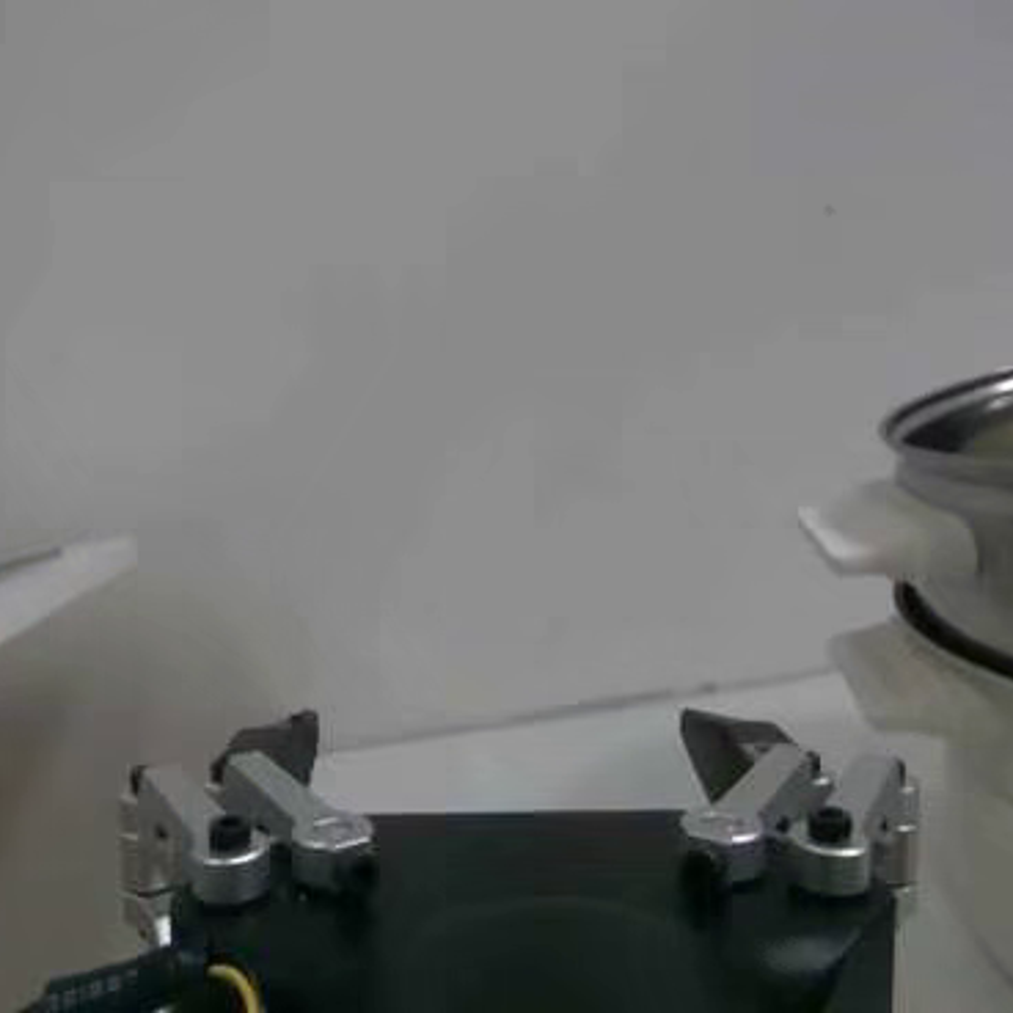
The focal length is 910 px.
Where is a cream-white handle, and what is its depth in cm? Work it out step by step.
Pixel: (876, 532)
Edge pixels: (807, 532), (970, 532)
Span in the image = 970 - 807 = 163 px
Actual span ~ 5.6 cm
Depth = focal length * actual span / span in the image = 910 * 5.6 / 163 = 31.3 cm
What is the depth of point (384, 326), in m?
0.652
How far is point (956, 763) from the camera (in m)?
0.351
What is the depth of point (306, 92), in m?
0.625
